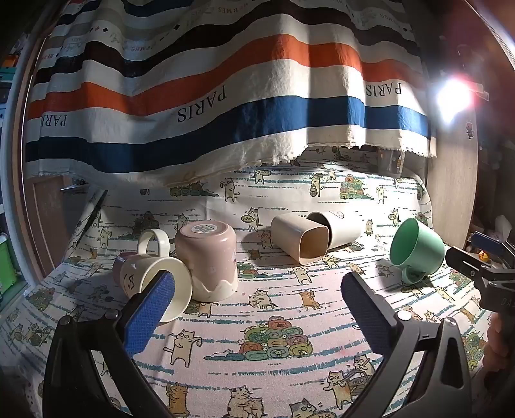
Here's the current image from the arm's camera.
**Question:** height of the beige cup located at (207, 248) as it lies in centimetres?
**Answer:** 9.2 centimetres

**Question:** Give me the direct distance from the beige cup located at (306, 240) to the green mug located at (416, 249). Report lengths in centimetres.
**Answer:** 21.3 centimetres

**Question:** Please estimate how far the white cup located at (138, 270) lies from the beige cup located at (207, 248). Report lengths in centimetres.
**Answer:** 8.6 centimetres

